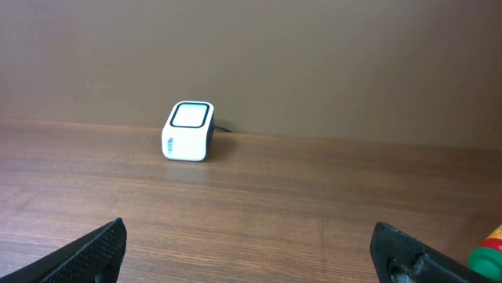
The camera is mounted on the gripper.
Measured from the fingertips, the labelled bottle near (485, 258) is 32.0 centimetres away.
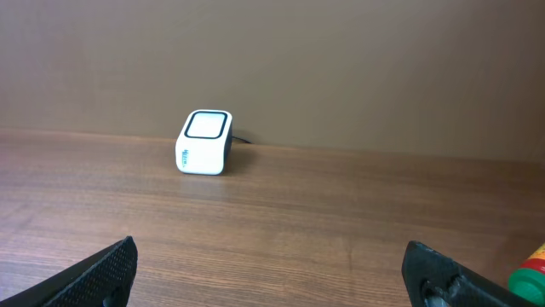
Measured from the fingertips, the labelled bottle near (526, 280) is 32.0 centimetres away.
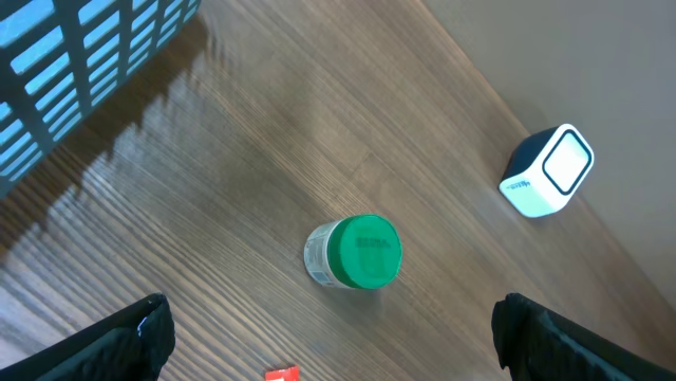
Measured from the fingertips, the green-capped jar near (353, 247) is 20.1 centimetres away.
